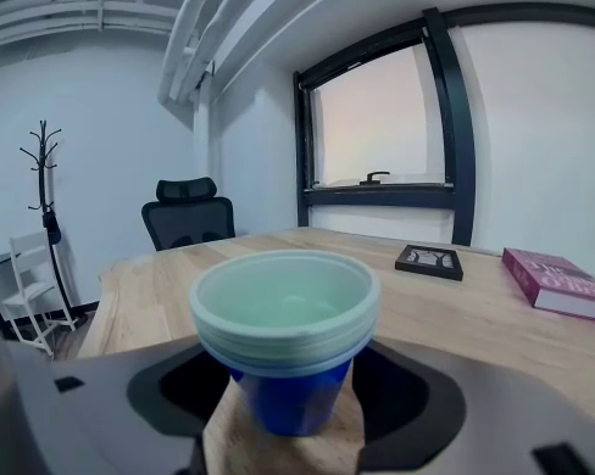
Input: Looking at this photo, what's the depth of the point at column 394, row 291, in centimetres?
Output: Looks like 23.6 cm.
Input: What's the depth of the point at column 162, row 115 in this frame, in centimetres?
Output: Looks like 136.5 cm.
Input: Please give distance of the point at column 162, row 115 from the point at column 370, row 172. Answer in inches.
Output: I'd say 78.4 in.
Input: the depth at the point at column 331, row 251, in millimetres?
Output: About 442 mm.
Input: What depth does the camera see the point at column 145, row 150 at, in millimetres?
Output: It's roughly 1330 mm from the lens.
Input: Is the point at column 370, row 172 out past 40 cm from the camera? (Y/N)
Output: Y
